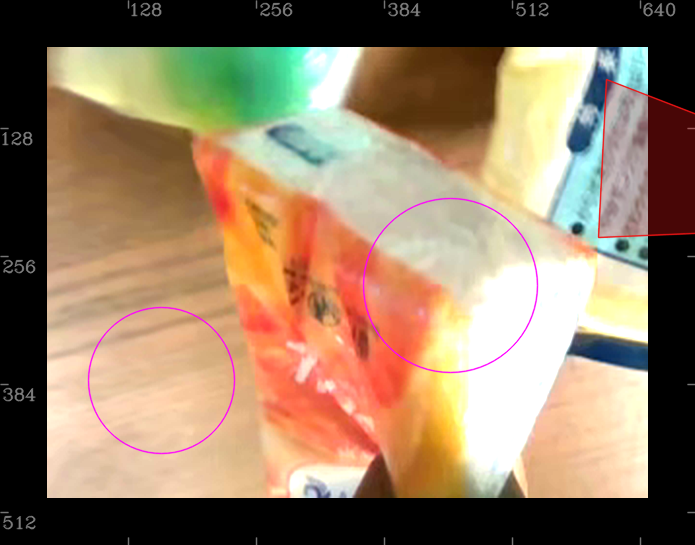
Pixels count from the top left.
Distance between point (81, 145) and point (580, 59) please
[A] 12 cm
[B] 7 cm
A

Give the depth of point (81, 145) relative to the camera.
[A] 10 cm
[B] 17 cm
B

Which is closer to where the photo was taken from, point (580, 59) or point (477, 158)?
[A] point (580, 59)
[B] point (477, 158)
A

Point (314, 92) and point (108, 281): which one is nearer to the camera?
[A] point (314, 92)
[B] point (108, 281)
A

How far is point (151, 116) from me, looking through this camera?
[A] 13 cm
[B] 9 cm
A

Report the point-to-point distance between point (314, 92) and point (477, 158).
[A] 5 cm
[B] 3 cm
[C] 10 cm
A

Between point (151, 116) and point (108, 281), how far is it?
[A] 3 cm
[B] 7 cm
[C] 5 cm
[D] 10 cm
B

